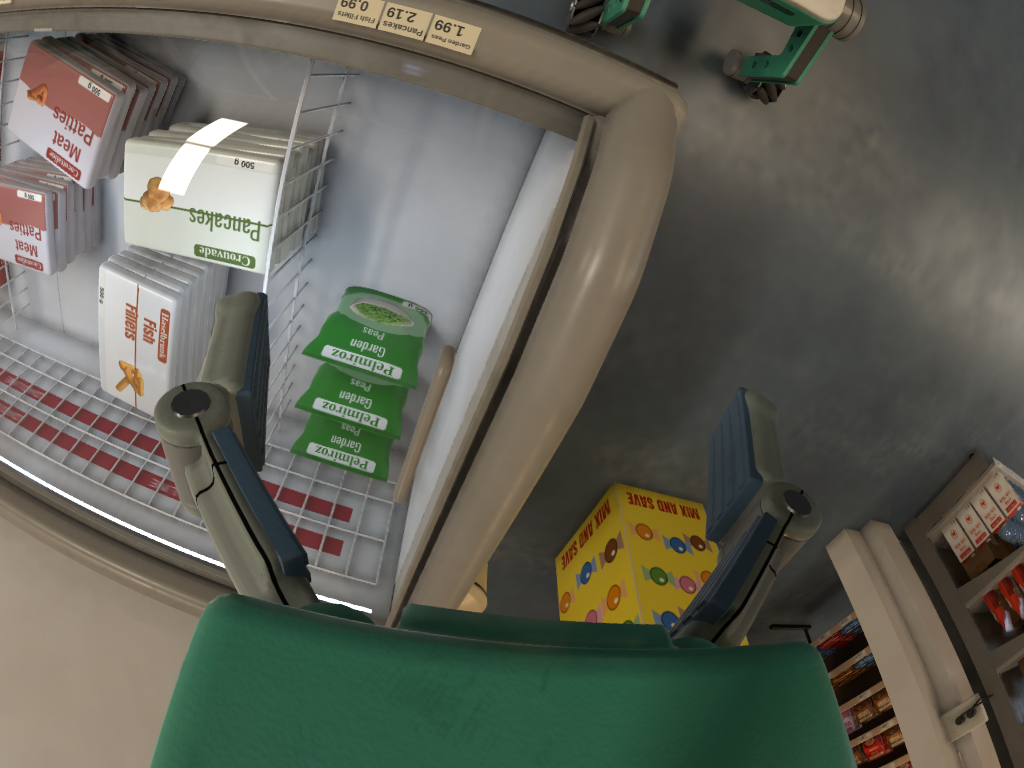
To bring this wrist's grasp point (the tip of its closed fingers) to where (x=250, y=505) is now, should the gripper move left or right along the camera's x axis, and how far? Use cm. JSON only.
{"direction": "left", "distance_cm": 3.7}

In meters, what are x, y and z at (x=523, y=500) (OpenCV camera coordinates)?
(0.011, 0.108, 0.447)

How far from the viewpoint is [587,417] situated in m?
1.34

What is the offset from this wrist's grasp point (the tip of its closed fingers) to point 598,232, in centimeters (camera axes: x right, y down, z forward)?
(6.1, -10.3, 20.1)

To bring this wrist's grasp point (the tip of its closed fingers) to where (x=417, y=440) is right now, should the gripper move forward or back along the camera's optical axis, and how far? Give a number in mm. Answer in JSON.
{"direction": "forward", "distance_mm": 269}

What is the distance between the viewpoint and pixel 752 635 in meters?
2.26

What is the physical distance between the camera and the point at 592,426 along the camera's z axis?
1360mm

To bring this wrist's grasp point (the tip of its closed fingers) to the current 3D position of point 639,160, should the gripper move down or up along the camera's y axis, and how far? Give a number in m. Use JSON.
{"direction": "up", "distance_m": 0.158}

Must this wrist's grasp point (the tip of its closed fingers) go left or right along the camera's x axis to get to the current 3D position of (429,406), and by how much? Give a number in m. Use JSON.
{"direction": "left", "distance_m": 0.063}

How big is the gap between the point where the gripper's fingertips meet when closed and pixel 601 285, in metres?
0.23

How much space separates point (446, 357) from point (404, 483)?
13.2 cm

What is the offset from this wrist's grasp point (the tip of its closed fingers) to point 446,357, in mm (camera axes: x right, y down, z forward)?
(-48, -17, 238)

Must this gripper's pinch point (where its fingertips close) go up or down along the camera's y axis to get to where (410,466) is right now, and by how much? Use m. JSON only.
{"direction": "down", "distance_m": 0.073}

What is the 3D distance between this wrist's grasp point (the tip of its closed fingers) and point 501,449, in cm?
28.4

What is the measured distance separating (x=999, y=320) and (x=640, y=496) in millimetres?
1502

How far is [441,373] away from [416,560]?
28.0 centimetres

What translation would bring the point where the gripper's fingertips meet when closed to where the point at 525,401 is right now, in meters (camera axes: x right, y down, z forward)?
(0.012, 0.016, 0.250)

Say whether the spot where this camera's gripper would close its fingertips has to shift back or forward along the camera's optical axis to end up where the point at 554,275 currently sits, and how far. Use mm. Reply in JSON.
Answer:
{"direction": "forward", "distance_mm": 247}

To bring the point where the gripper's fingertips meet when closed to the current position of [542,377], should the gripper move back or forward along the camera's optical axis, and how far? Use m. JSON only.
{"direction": "forward", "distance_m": 0.237}

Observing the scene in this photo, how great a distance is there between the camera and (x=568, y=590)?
153.2 cm
